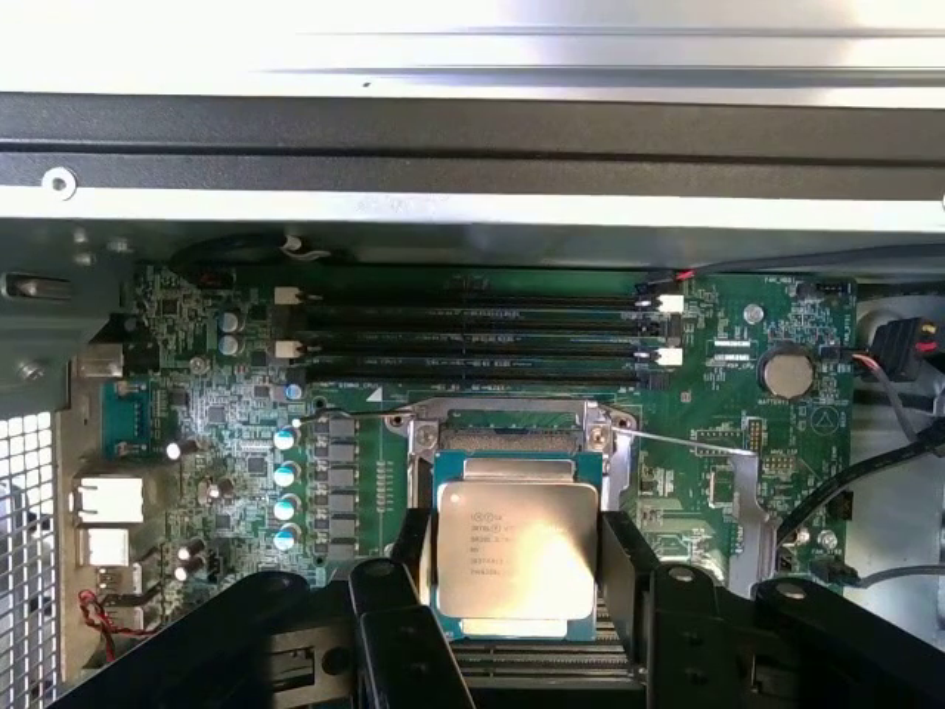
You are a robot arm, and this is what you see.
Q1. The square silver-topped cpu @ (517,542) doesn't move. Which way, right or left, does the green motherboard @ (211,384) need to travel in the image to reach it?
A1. right

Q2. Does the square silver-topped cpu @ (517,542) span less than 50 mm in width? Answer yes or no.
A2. yes

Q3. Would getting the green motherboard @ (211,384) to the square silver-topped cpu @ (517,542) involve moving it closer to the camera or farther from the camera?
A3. closer

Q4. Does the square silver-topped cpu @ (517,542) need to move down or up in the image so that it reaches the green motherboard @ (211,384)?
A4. up

